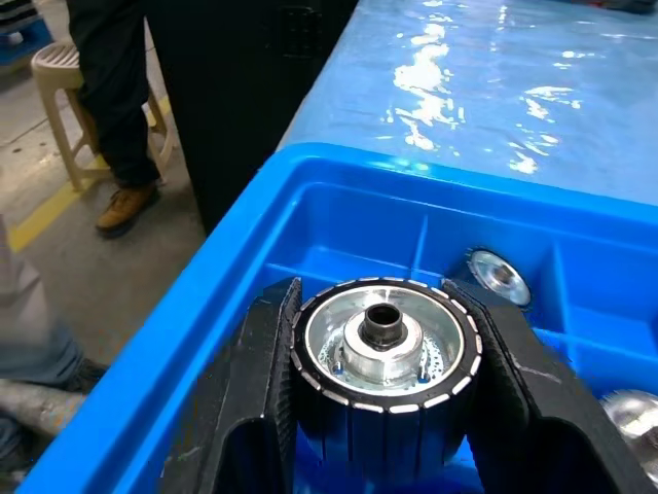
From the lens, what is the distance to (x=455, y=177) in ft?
0.557

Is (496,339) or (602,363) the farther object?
(602,363)

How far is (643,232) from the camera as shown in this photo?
0.154m

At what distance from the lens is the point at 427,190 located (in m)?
0.172

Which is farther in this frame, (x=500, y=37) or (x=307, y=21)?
(x=307, y=21)

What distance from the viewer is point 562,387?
0.061 meters

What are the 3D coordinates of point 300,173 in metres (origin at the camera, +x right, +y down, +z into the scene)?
(-0.012, -0.034, 0.180)

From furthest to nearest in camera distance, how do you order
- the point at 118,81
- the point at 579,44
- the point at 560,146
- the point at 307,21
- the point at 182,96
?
the point at 118,81 > the point at 182,96 > the point at 307,21 > the point at 579,44 > the point at 560,146

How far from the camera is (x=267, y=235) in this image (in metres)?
0.159

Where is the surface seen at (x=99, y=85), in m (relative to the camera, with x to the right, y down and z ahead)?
(-0.581, -0.418, 1.010)

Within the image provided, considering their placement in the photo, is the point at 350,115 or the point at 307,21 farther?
the point at 307,21

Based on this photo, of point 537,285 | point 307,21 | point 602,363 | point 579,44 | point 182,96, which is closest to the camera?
point 602,363

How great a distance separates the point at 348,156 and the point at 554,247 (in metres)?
0.095

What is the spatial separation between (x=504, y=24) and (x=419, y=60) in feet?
0.649

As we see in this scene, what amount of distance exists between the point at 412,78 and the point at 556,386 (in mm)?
387

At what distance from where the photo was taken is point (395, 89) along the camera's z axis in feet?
1.232

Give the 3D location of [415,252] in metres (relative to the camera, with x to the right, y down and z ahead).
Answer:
(0.037, 0.001, 0.168)

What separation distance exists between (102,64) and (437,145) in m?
1.012

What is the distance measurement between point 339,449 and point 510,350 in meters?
0.035

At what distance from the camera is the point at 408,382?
70 millimetres

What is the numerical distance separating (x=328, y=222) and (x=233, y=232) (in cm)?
5.9

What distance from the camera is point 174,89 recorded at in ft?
2.667

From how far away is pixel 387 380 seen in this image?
69mm
